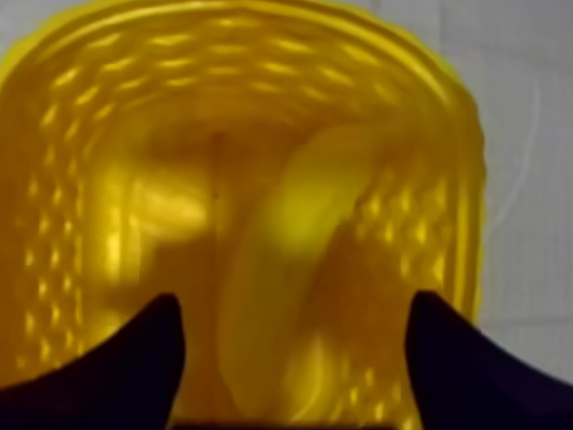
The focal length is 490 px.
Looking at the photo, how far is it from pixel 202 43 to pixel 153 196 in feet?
0.273

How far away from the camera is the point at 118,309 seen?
22.9cm

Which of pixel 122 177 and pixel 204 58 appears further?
pixel 122 177

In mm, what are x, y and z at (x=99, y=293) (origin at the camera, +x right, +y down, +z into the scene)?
(-90, 38, 222)

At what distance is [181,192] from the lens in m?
0.239

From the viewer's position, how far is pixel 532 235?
0.284 m

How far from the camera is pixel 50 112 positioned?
179mm

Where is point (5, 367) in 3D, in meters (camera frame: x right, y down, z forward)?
(-0.106, 0.057, 0.155)

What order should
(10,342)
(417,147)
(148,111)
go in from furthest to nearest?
1. (148,111)
2. (417,147)
3. (10,342)

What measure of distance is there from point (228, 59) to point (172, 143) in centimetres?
5.5

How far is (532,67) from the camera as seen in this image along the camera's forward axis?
0.945ft

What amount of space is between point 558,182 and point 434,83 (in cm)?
17.2

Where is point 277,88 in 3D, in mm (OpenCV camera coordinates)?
(-5, -57, 217)

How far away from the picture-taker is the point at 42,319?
18.8 cm

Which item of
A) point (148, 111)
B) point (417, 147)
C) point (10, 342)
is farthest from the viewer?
point (148, 111)

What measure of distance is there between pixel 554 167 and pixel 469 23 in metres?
0.111

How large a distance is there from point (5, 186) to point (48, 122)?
38 mm

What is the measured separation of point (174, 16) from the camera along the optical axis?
0.165 meters

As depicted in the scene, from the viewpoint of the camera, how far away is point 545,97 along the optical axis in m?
0.289

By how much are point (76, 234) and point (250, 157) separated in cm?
9.3

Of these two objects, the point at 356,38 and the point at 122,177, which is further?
the point at 122,177

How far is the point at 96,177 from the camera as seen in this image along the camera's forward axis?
0.222 metres
